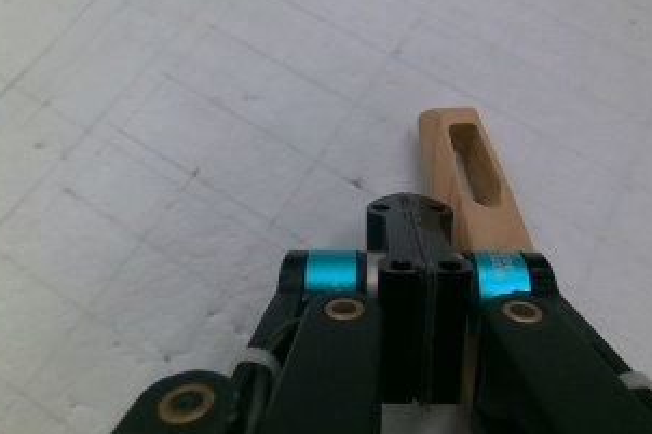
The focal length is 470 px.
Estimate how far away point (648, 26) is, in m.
0.141
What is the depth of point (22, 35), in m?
0.128
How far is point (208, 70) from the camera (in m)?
0.127
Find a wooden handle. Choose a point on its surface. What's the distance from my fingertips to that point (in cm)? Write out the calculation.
Where the fingertips would meet: pixel (400, 242), depth ≈ 11.4 cm
Wooden handle: pixel (480, 227), depth ≈ 9.0 cm
Ahead = object depth − fingertip depth = 9.0 − 11.4 = -2.4 cm
Right of the fingertips ≈ 1.3 cm
Down from the fingertips ≈ -0.4 cm
Total distance = √(ahead² + right² + down²) = √((-2.4)² + 1.3² + (-0.4)²) = 2.8 cm
